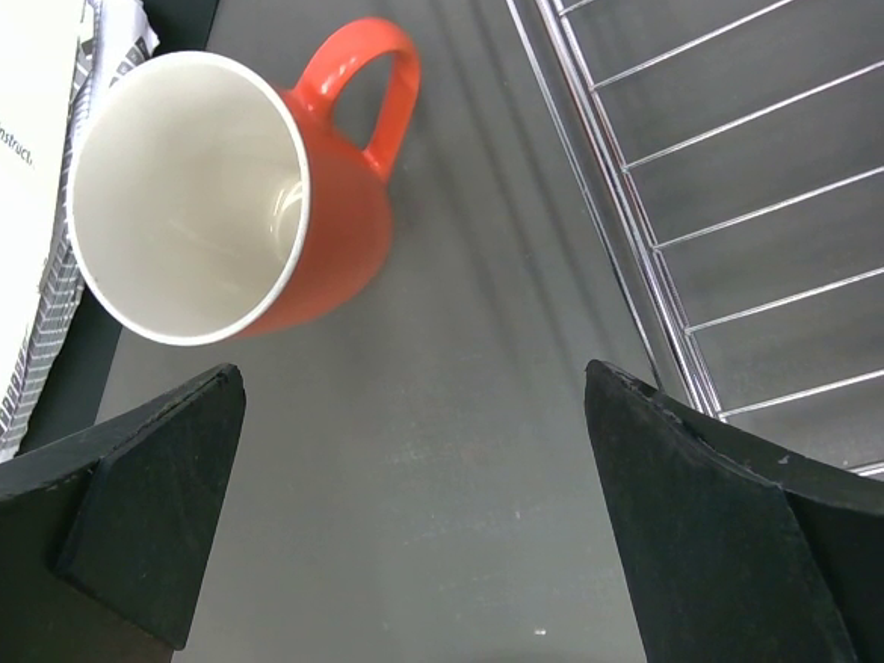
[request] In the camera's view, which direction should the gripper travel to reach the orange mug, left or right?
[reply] left
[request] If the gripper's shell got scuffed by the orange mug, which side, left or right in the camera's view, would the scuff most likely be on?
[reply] left
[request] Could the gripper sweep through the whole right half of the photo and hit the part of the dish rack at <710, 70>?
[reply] yes
